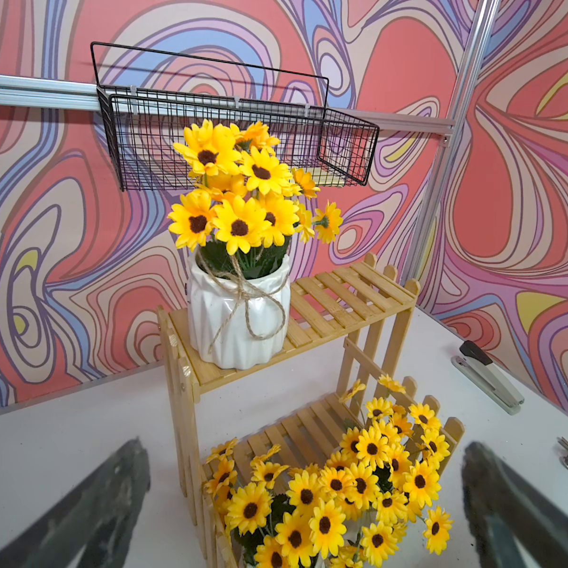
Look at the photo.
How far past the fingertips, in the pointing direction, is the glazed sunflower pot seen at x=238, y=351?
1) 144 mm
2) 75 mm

1) 144 mm

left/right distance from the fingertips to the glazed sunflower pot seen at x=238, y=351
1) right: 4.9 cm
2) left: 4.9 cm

2) left: 4.9 cm

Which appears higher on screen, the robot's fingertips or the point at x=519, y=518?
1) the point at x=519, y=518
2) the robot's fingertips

2) the robot's fingertips

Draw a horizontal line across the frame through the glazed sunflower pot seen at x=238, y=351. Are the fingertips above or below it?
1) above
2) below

2) below

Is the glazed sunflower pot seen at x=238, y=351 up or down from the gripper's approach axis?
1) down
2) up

1) down

